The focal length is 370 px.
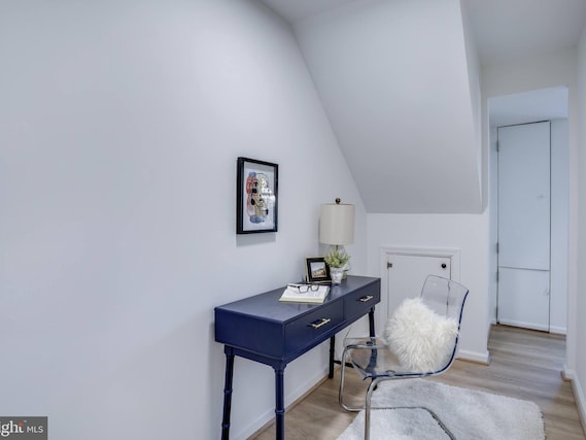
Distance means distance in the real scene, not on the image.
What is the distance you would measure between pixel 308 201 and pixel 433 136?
1057 mm

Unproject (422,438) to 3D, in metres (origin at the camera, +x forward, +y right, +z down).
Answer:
(1.98, 0.71, 1.19)

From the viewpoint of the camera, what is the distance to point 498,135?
13.6ft

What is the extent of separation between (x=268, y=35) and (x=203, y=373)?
1942 millimetres

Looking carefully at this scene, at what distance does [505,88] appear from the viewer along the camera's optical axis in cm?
309

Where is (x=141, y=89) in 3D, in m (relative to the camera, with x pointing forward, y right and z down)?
(1.53, -0.62, -0.54)

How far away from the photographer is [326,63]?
8.44 feet

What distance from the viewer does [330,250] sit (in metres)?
2.60

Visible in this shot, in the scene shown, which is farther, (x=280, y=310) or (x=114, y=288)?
(x=280, y=310)

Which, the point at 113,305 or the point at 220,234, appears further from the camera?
the point at 220,234

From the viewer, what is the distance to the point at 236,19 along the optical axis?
200 centimetres

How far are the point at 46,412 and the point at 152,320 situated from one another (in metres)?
0.45

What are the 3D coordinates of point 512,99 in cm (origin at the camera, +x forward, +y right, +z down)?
(327, 200, -110)

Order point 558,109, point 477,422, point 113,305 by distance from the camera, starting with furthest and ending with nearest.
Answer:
1. point 558,109
2. point 477,422
3. point 113,305

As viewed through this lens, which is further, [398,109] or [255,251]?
[398,109]

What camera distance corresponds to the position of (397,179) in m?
3.15

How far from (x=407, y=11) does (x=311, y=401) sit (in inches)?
99.1

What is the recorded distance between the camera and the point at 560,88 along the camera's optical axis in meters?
2.87

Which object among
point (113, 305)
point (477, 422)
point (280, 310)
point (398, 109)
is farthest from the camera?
point (398, 109)

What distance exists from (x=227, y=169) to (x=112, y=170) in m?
0.62

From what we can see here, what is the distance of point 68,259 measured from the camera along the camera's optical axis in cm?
130

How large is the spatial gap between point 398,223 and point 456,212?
0.53 m

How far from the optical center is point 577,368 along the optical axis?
256 cm
